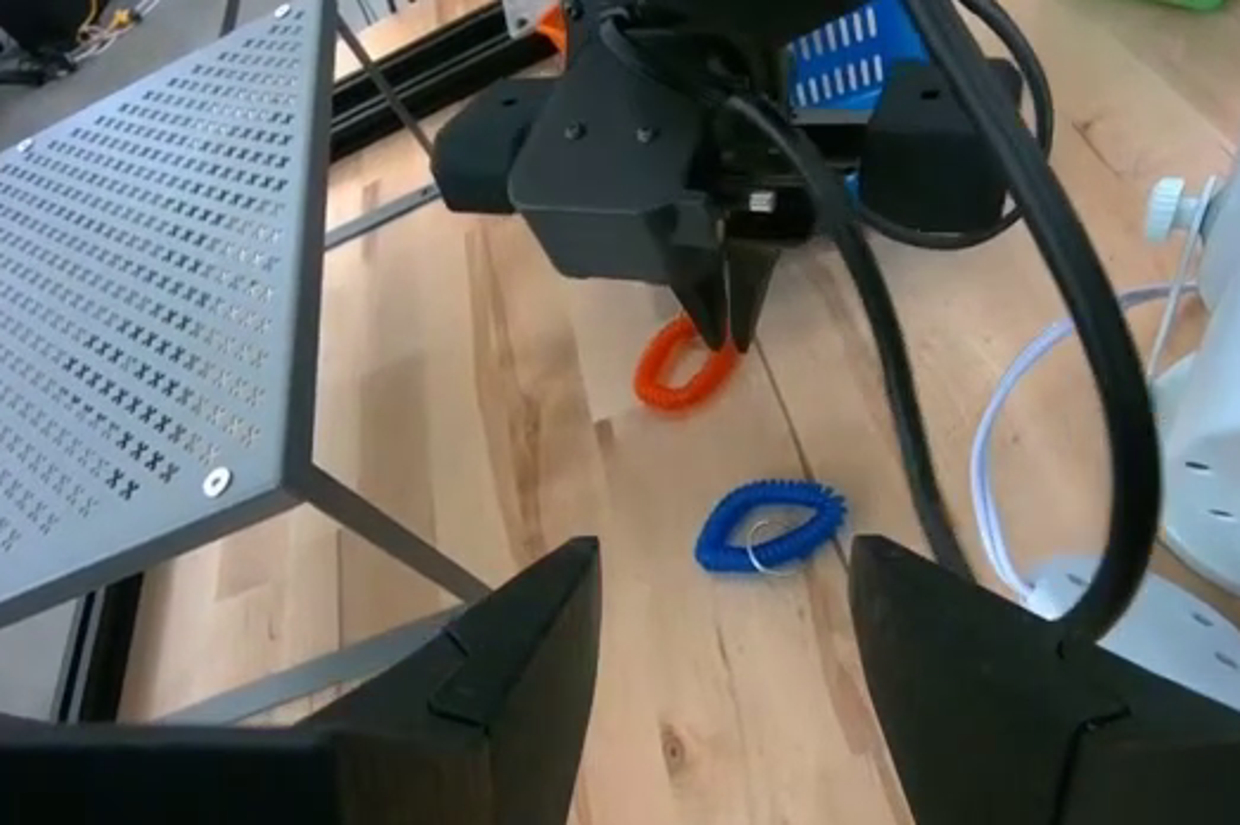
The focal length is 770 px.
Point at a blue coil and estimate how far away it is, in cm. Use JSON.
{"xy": [762, 494], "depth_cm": 31.3}
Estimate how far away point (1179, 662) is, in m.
0.209
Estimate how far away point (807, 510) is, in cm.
31.0
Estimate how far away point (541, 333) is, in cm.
41.2
